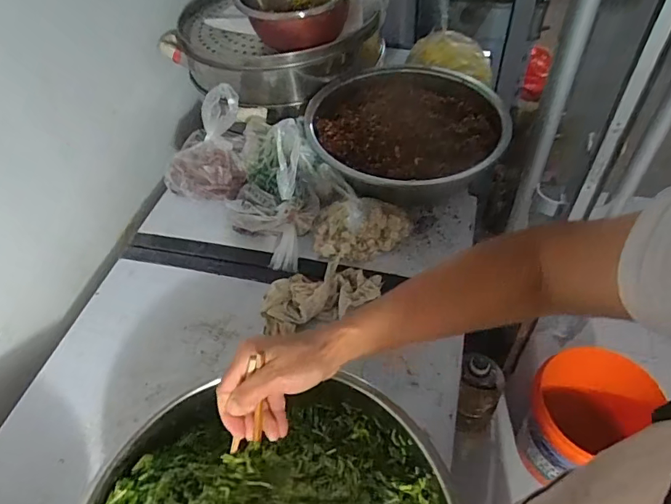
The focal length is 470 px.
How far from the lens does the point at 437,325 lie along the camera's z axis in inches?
17.04

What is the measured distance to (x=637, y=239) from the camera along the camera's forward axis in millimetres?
309

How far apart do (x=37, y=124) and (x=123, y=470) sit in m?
0.63

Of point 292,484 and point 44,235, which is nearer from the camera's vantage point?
point 292,484

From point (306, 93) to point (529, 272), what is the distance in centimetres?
77.4

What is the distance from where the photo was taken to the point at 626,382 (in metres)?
1.35

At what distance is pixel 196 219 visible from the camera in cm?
91.4

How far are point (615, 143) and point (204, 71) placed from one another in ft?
2.82

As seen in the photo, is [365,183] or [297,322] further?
[365,183]

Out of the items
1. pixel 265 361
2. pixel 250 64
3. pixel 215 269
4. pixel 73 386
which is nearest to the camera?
pixel 265 361

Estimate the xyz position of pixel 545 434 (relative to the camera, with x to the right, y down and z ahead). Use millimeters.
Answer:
(532, 461, 1180)

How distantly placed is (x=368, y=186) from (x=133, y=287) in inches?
18.00

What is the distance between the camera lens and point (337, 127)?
3.090 ft

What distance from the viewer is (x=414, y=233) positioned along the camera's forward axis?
88.2 cm

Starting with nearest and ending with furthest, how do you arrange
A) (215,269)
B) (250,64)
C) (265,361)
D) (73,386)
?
(265,361), (73,386), (215,269), (250,64)

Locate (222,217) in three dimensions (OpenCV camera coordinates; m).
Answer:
(-0.210, -0.065, 0.866)

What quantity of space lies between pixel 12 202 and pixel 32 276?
0.447 ft

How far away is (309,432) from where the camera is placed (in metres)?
0.57

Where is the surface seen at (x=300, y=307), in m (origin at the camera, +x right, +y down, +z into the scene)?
(-0.057, 0.089, 0.747)

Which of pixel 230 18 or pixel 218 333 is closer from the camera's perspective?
pixel 218 333

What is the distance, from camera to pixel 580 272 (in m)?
0.38

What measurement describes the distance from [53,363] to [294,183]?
0.49 metres

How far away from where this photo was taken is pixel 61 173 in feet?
2.89
